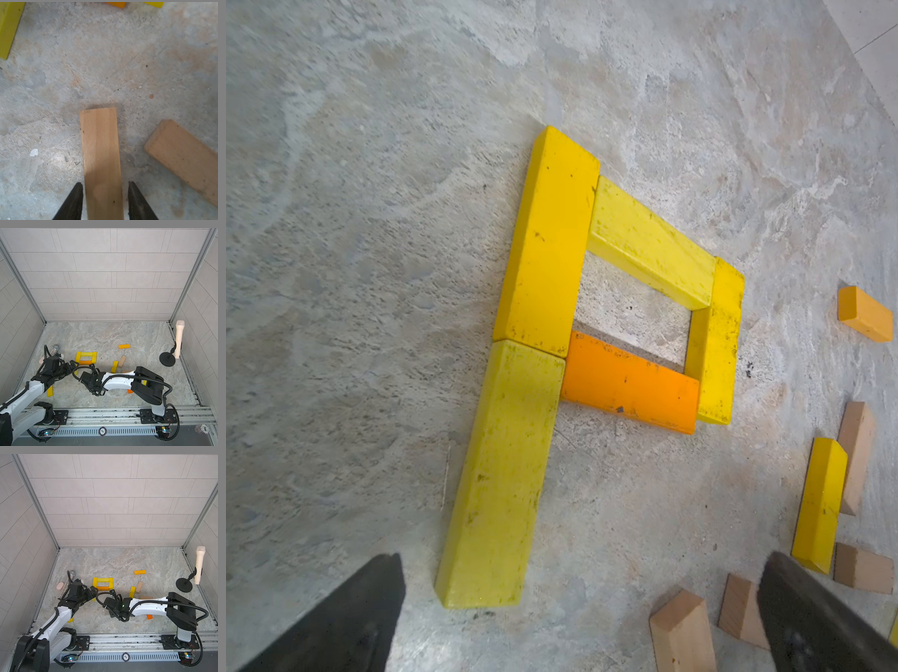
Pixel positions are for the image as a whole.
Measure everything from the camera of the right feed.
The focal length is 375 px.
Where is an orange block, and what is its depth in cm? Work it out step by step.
Pixel: (631, 390)
Endpoints: (623, 416), (639, 357)
Size in pixels = sqrt((639 - 623)^2 + (416 - 357)^2) = 61 px
Actual size ≈ 2.7 cm
Distance from the camera = focal length * actual size / size in pixels = 375 * 2.7 / 61 = 16.6 cm
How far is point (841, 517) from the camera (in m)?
0.312
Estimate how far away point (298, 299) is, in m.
0.115
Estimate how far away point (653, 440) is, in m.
0.195
